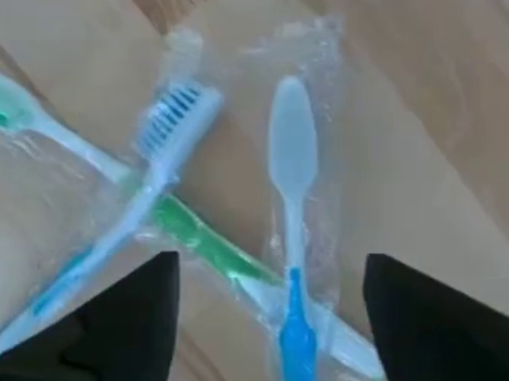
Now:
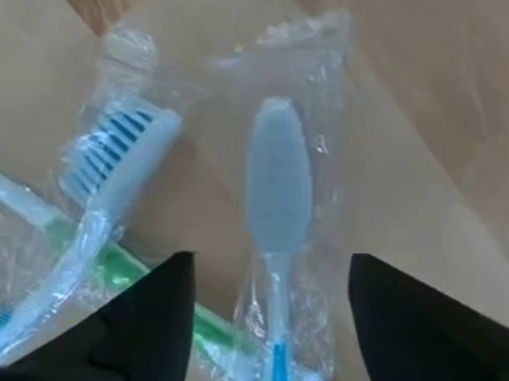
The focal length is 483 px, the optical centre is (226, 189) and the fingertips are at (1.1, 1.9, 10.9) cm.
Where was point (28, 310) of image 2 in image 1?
[99, 250]
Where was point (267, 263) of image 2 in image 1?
[286, 207]
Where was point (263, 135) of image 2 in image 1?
[281, 105]
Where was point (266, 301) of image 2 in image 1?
[283, 231]
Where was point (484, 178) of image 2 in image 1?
[463, 144]
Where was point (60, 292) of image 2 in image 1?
[125, 234]
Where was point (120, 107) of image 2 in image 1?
[177, 86]
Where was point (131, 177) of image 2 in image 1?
[185, 138]
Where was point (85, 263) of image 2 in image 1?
[147, 208]
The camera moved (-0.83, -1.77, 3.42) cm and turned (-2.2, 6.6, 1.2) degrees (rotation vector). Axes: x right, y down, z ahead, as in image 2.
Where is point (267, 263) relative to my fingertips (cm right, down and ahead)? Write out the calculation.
Match in image 1: (286, 207)
Lens distortion: small
Corrected for the turn = (286, 207) rotated by (2.2, -6.6, -1.2) degrees = (230, 188)
Disparity in y = 188 − 263 = -75 px
Pixels from centre = 188 − 189 = -1 px
Depth = (focal length × move down − pixels from centre × move ahead) / disparity = (483 × (-1.77) − (-1) × 3.42) / (-75) = (-854.91 − (-3.42)) / (-75) = -851.49 / (-75) = 11.4 cm
Right of the camera = (x − centre x) × depth / focal length = (267 − 226) × 11.4 / 483 = 1.0 cm
Down from the camera = (y − centre y) × depth / focal length = (263 − 189) × 11.4 / 483 = 1.7 cm
Offset = (right, down, depth) − fingertips = (1.0, 1.7, 11.4) − (1.1, 1.9, 10.9) = (-0.1, -0.2, 0.5) cm
Is that point where the fingertips would close? yes
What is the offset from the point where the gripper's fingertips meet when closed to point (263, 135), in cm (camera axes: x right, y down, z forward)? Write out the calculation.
Match in image 1: (281, 105)
Lens distortion: small
Corrected for the turn = (281, 105) rotated by (2.2, -6.6, -1.2) degrees = (223, 86)
Disparity in y = 86 − 135 = -49 px
Pixels from centre = 86 − 189 = -103 px
Depth = (focal length × move down − pixels from centre × move ahead) / disparity = (483 × (-1.77) − (-103) × 3.42) / (-49) = (-854.91 − (-352.26)) / (-49) = -502.65 / (-49) = 10.3 cm
Right of the camera = (x − centre x) × depth / focal length = (263 − 226) × 10.3 / 483 = 0.8 cm
Down from the camera = (y − centre y) × depth / focal length = (135 − 189) × 10.3 / 483 = -1.2 cm
Offset = (right, down, depth) − fingertips = (0.8, -1.2, 10.3) − (1.1, 1.9, 10.9) = (-0.3, -3.1, -0.6) cm
Is that point where the fingertips would close? no
